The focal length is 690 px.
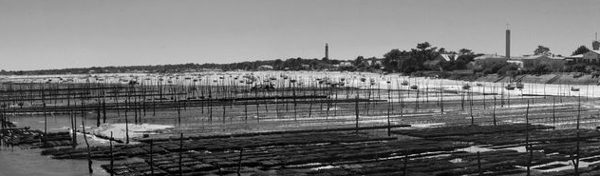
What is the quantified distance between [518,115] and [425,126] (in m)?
8.28

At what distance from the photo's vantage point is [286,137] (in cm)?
3042

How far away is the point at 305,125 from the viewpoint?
3799cm

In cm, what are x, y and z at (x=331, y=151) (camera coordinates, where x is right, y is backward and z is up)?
(117, -2538, -234)

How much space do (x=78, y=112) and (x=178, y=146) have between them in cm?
2392

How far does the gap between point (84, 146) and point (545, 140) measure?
1904cm

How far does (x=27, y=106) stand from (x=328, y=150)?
39.7 m

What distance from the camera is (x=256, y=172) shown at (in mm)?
20988

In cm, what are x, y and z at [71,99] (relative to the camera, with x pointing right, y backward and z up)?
(-2176, -6781, -110)

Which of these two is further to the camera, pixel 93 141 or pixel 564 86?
pixel 564 86

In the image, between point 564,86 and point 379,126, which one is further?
point 564,86

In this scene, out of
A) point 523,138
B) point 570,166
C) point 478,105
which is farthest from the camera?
point 478,105

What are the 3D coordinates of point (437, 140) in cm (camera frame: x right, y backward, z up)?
(589, -2932, -224)

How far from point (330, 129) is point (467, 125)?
7.46 m

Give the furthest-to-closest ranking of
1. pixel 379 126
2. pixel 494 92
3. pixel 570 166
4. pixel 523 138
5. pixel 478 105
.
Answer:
1. pixel 494 92
2. pixel 478 105
3. pixel 379 126
4. pixel 523 138
5. pixel 570 166

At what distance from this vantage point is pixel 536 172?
65.1 ft

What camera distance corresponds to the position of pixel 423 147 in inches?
1017

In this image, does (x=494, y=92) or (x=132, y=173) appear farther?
(x=494, y=92)

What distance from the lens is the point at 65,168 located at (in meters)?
23.7

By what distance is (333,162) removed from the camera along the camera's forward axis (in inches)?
920

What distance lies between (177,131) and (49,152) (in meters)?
8.84

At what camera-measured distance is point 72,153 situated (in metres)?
26.3

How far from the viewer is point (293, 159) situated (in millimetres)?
23669
